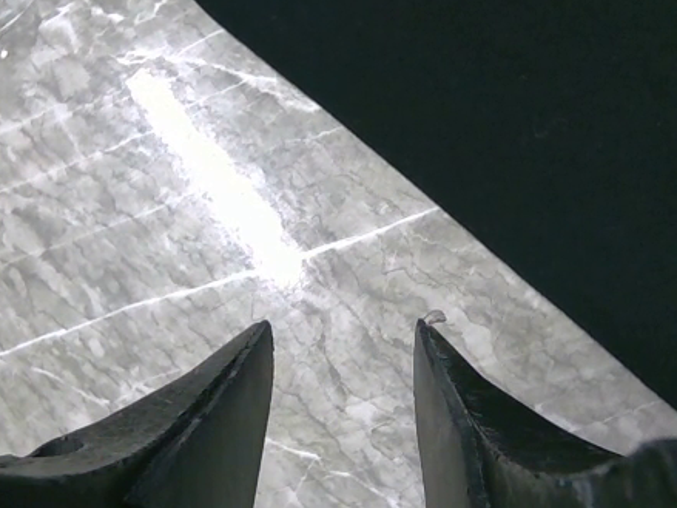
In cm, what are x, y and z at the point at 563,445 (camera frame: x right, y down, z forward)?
(2.9, 2.4, 7.6)

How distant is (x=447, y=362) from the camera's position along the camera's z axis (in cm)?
11.5

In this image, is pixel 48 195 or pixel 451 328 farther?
pixel 48 195

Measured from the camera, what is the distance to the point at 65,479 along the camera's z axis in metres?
0.05

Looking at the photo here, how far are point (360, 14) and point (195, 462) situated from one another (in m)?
0.21

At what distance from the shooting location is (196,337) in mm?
274

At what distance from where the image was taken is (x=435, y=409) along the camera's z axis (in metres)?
0.10

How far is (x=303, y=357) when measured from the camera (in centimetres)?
25.9

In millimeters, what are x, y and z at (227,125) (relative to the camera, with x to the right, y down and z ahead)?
(-48, -56, 268)

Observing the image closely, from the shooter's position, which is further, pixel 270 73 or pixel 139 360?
pixel 139 360

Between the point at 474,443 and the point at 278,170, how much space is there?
0.20m

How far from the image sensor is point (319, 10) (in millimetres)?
252

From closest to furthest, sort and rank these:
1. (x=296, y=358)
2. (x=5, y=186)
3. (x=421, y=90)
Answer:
1. (x=421, y=90)
2. (x=296, y=358)
3. (x=5, y=186)

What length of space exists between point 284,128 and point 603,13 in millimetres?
132

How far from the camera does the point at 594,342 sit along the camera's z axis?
0.22m

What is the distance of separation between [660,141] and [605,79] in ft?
0.10

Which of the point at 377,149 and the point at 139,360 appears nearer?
the point at 377,149

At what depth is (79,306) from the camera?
0.961ft

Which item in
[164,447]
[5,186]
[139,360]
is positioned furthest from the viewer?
[5,186]

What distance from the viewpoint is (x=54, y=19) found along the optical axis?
0.967ft

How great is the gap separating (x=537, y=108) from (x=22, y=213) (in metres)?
0.24

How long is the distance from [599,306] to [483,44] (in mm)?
108

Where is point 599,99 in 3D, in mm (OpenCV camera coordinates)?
(96, -57, 219)
